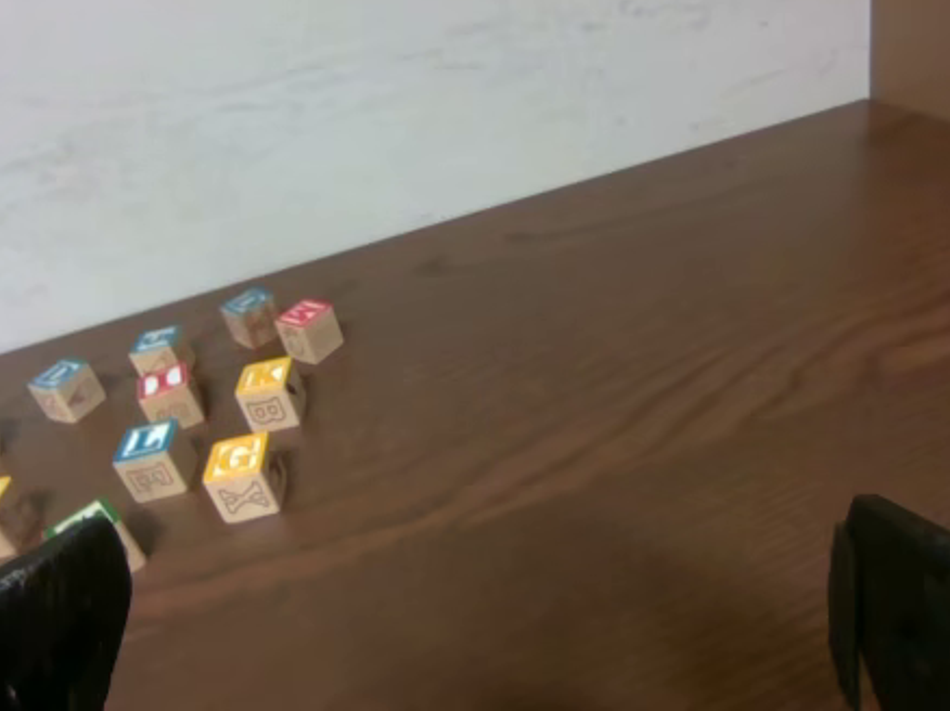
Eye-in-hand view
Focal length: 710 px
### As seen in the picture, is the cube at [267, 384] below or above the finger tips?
above

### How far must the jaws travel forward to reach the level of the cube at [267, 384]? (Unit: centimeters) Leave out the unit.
27.9

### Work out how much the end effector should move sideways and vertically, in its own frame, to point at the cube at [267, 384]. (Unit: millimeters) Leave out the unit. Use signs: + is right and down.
[-116, 131]

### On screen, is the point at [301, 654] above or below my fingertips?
below

